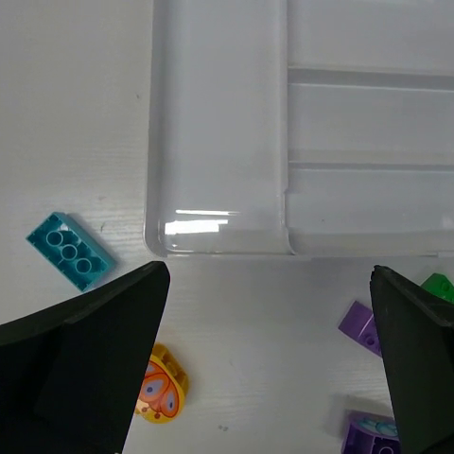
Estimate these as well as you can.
fingertip-to-white tray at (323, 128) distance: 22.9 cm
the green brick L/R of the fingertips: Right
depth to the green brick: 34.6 cm
